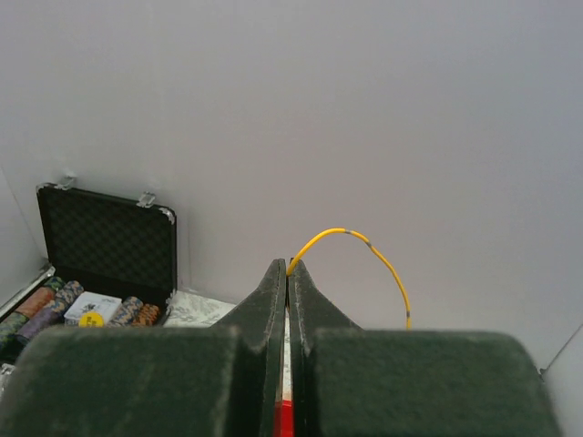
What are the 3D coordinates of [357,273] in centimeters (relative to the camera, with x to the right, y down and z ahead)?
(13.1, 10.2, 71.4)

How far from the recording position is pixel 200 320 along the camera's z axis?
773mm

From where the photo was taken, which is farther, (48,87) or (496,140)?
(48,87)

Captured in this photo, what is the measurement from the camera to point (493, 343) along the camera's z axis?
0.03 metres

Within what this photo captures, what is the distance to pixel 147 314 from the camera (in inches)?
28.45

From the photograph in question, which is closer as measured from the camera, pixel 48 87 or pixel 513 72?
pixel 513 72

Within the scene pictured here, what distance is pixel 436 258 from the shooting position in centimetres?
65.5

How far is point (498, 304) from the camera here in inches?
26.85

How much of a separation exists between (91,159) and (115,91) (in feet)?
0.54

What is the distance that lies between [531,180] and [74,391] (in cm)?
64.5

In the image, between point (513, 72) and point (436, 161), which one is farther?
point (436, 161)

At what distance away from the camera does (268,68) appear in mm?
536

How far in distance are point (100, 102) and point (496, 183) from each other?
26.75 inches

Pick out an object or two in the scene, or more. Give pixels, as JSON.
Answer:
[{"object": "yellow cable", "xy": [364, 240]}]

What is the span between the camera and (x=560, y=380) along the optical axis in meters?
0.69

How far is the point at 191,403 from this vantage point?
0.100 feet

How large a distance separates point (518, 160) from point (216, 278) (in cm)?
62.0

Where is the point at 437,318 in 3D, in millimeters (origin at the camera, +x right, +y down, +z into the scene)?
(300, 197, 733)
